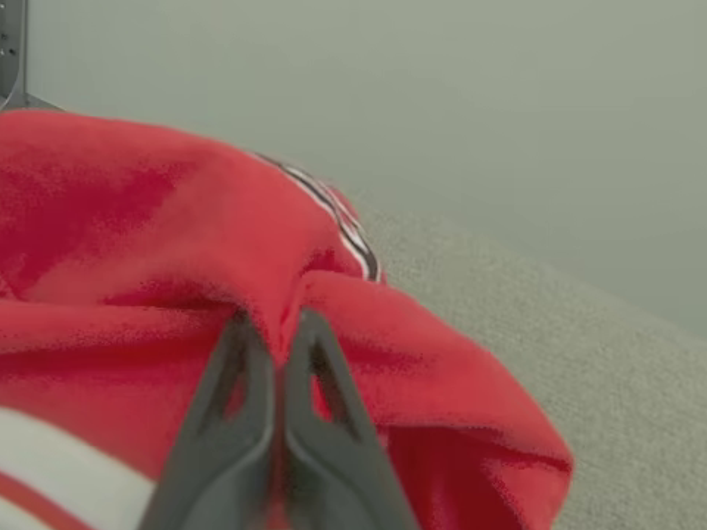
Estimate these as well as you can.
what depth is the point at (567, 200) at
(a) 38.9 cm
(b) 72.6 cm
(b) 72.6 cm
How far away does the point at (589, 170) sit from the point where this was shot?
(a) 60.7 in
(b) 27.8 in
(b) 27.8 in
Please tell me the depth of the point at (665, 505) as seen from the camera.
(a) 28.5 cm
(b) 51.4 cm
(a) 28.5 cm
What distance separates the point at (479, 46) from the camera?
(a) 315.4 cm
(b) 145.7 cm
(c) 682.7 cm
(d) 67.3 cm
(d) 67.3 cm
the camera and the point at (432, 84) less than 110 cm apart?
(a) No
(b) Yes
(b) Yes
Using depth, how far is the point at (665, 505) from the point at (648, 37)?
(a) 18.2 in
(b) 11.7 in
(a) 18.2 in
